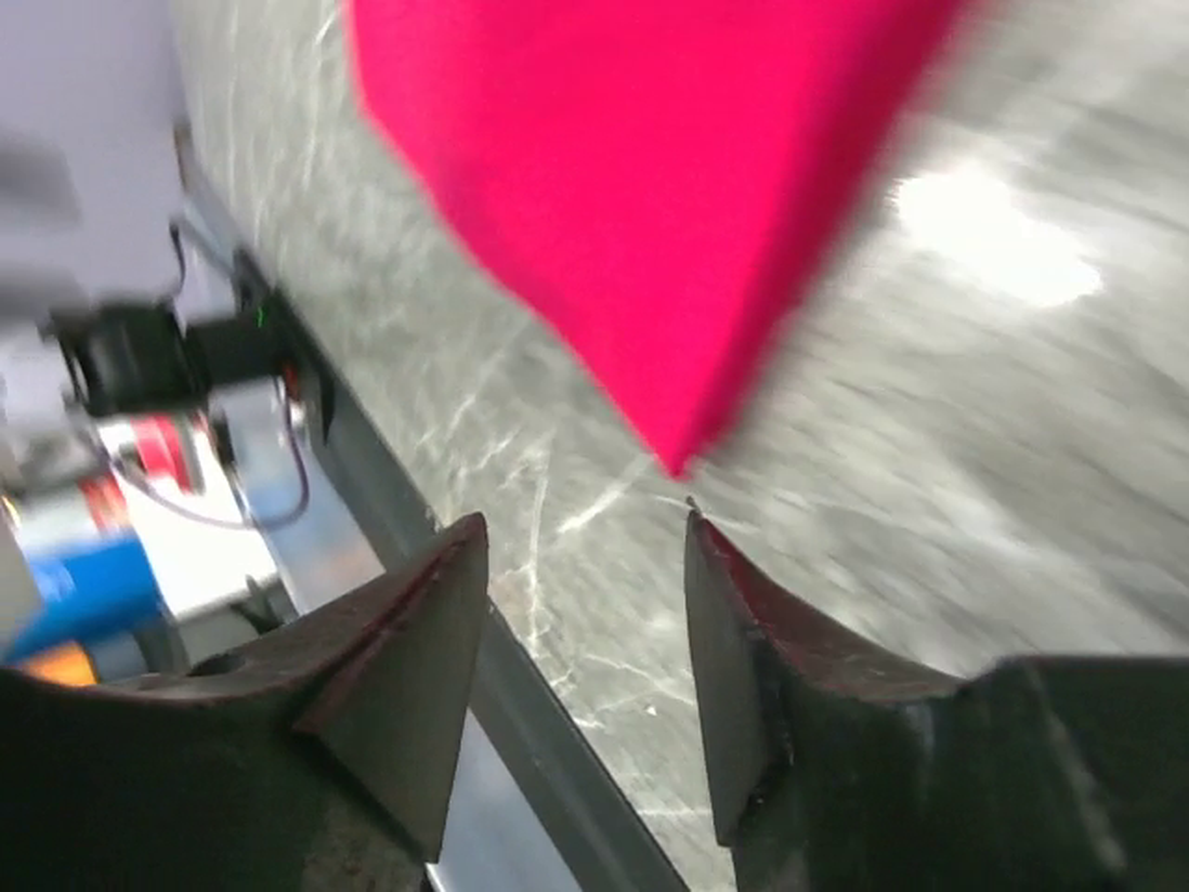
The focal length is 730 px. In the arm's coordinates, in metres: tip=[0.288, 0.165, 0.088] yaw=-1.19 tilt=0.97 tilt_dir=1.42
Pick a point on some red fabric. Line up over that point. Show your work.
Red fabric: at (651, 162)
Spot straight below the gripper: (819, 435)
Error right in the image ≈ -0.046 m
Error up in the image ≈ 0.065 m
Image right, in the arm's axes = (cos(yaw), sin(yaw)) = (cos(-1.19), sin(-1.19)) = (0.372, -0.928)
Image up, in the arm's axes = (-sin(yaw), cos(yaw)) = (0.928, 0.372)
Move = error right × image right + error up × image up = -0.046 × (0.372, -0.928) + 0.065 × (0.928, 0.372) = (0.043, 0.067) m
Target = tip + move = (0.288, 0.165) + (0.043, 0.067) = (0.331, 0.232) m
Length of the move = √(0.043² + 0.067²) = 0.080 m
Lined up to begin with (within 0.02 m)? 0.080 ≥ 0.02, so no
